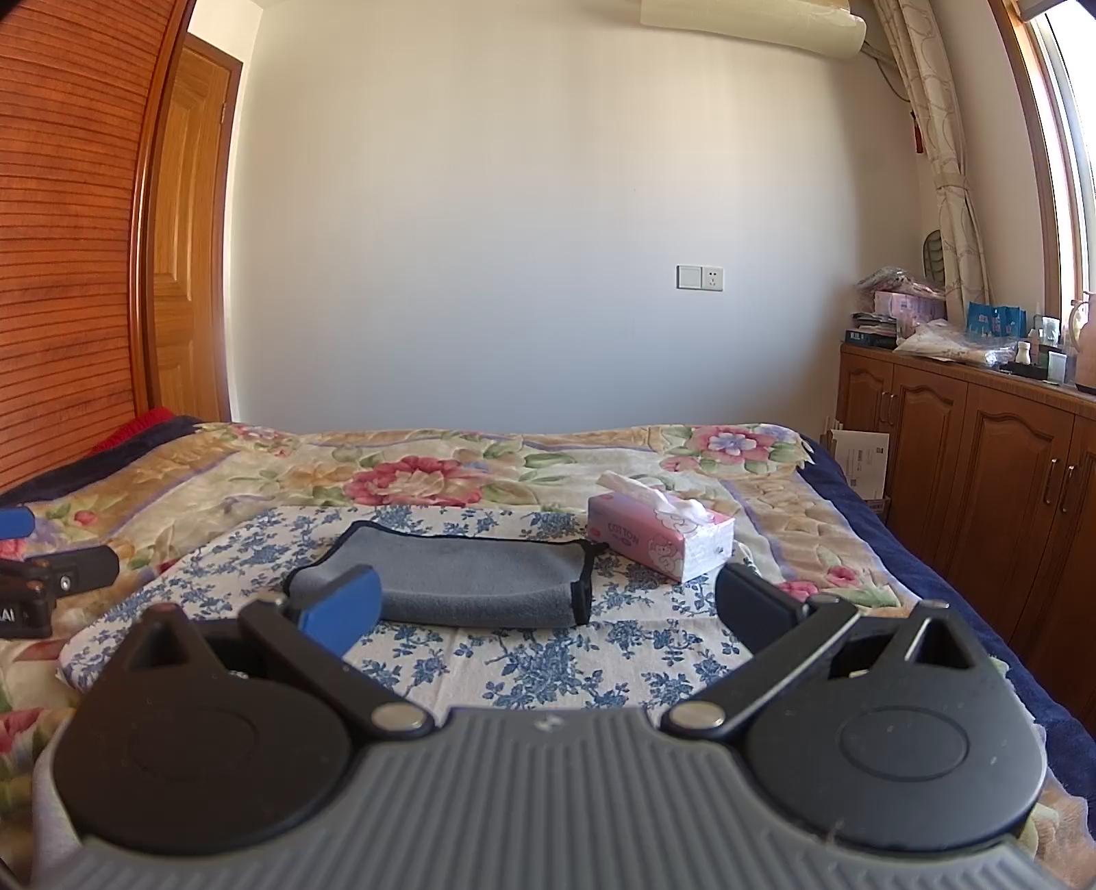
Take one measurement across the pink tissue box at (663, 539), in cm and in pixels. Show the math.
Real span ≈ 17.8 cm
Endpoints: (588, 525), (732, 553)
Apparent span = √((732 - 588)² + (553 - 525)²) = 147 px
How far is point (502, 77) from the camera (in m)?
1.55
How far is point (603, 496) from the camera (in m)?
0.62
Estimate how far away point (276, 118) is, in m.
1.62
